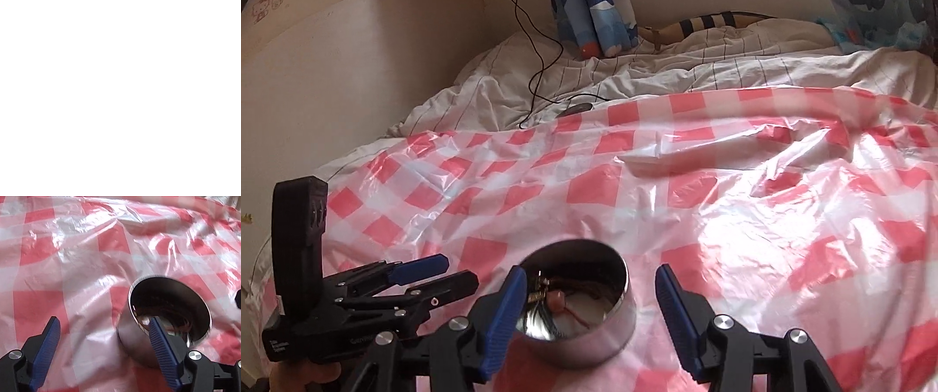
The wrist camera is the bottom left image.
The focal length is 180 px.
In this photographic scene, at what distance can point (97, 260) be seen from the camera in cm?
23.5

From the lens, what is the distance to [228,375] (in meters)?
0.070

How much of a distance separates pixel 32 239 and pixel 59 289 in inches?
4.08

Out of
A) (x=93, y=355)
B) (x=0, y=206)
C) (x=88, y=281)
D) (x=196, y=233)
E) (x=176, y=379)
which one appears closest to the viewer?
(x=176, y=379)

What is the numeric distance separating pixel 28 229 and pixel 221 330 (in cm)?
33.3

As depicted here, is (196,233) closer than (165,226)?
No

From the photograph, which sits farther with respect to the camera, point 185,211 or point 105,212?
point 185,211

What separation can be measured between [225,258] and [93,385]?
0.368 meters

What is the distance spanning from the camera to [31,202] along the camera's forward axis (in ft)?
1.011

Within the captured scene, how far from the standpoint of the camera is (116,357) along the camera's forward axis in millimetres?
179

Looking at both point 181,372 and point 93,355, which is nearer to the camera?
point 181,372

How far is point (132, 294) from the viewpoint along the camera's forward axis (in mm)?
187

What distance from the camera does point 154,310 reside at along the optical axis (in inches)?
8.64

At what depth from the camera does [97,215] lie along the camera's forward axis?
1.006ft

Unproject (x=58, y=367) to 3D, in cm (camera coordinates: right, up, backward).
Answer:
(-5.8, -7.2, -15.5)

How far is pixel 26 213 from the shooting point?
0.286 metres

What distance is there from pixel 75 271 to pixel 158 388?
0.539 feet

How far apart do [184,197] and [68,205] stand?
0.330 m

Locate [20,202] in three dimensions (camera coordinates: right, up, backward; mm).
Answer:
(-216, 196, -305)

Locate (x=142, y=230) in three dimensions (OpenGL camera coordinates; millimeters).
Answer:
(42, 115, -314)

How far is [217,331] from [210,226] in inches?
13.77

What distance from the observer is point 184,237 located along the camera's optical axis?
36.6cm

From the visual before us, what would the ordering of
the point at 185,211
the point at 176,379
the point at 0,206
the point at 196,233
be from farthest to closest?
the point at 185,211 > the point at 196,233 > the point at 0,206 > the point at 176,379
